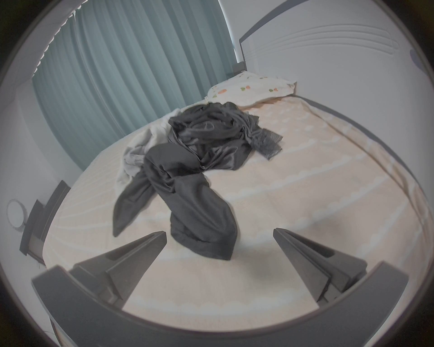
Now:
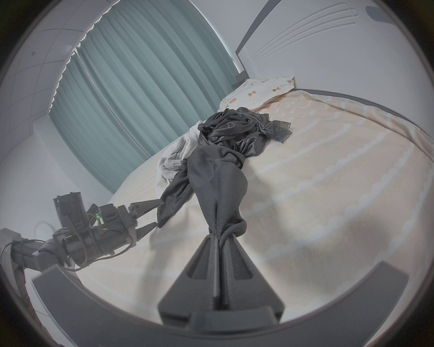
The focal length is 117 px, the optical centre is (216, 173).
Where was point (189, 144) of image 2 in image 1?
[155, 138]
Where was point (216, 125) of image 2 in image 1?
[191, 122]
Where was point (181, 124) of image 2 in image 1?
[163, 105]
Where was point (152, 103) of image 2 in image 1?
[136, 76]
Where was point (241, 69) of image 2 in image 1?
[241, 59]
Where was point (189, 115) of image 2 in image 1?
[173, 96]
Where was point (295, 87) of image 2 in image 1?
[294, 92]
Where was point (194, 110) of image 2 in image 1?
[180, 91]
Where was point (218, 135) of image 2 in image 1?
[190, 136]
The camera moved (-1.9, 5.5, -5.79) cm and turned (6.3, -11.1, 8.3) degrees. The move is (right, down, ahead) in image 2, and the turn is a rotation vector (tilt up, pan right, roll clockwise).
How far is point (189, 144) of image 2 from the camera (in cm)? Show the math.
Match in image 1: (155, 138)
Lens distortion: too large to triangulate
Depth by eye ~ 35.4 cm
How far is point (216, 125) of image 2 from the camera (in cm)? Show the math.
Match in image 1: (191, 122)
Lens distortion: small
Without the rotation = (191, 122) rotated by (-6.3, 11.1, -8.3) degrees = (209, 140)
Disparity in y = 140 - 125 = 15 px
Pixels from centre = 140 - 173 = -33 px
Depth = (focal length * move down - pixels from centre * move ahead) / disparity = (117 * 5.5 - (-33) * (-5.79)) / 15 = (643.5 - 191.07) / 15 = 452.43 / 15 = 30.2 cm
